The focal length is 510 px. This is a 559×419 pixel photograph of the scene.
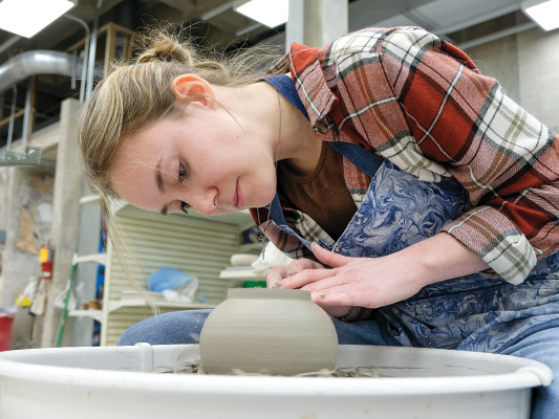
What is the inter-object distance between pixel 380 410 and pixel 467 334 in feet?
1.69

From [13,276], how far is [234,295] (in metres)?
4.77

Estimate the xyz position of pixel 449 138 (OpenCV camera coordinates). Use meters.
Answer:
(0.24, -0.10, 0.72)

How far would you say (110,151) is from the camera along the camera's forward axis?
80 cm

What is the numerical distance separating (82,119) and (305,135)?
39cm

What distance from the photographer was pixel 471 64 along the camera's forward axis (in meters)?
0.80

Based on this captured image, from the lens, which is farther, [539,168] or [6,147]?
[6,147]

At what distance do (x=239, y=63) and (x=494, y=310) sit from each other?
0.65 m

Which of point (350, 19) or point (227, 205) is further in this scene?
point (350, 19)

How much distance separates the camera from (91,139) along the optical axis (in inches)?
32.7

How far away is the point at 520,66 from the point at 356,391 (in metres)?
2.85

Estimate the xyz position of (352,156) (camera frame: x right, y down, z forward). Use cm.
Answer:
(12, -9, 83)

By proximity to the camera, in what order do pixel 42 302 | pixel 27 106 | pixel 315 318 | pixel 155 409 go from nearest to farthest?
pixel 155 409, pixel 315 318, pixel 42 302, pixel 27 106

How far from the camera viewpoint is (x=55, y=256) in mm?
3733

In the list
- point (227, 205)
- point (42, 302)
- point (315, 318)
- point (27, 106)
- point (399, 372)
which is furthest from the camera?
point (27, 106)

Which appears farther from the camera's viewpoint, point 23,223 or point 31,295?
point 23,223

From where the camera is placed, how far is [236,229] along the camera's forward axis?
2.98 m

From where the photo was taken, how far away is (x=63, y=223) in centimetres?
379

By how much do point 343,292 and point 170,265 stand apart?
2.26 meters

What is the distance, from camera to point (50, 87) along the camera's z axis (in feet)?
16.2

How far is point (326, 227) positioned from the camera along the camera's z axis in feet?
3.16

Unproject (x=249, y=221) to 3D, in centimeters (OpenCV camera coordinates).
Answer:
(-17, 7, 284)

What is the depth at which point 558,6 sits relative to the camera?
257 cm
